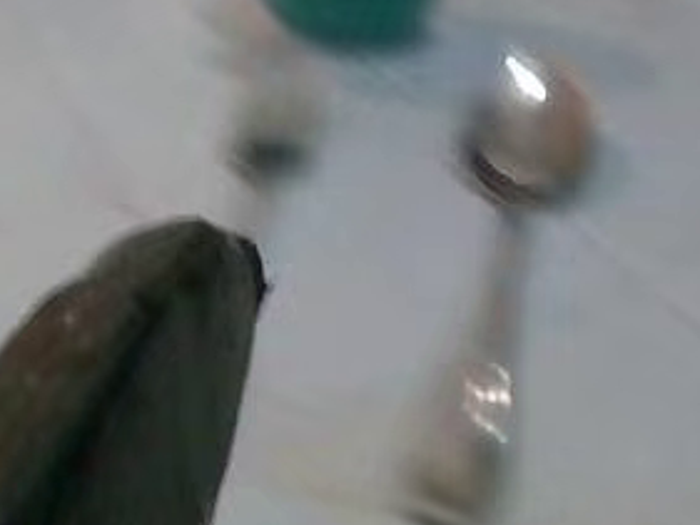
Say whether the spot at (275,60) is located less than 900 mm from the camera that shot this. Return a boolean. true
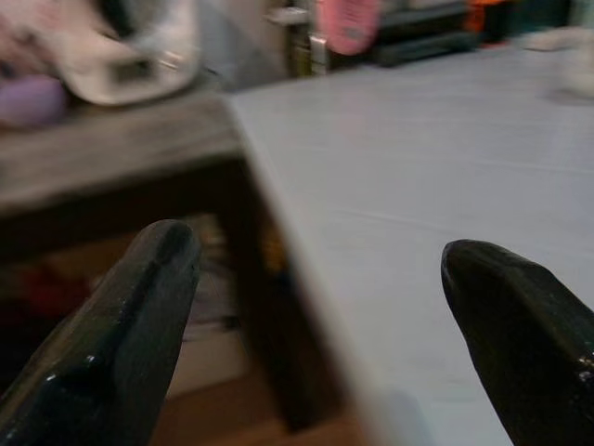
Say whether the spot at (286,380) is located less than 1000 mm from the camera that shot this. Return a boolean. true
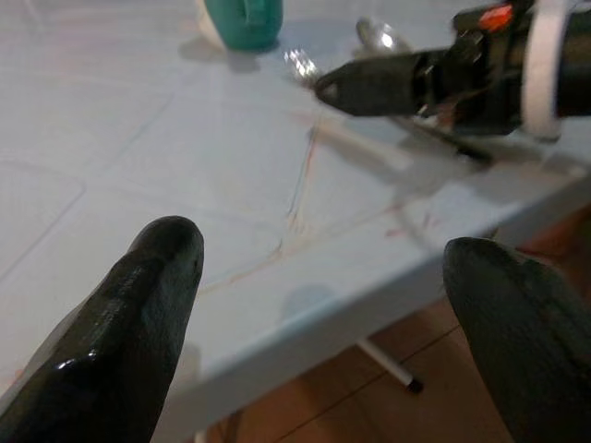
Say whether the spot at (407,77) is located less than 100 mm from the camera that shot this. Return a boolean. false
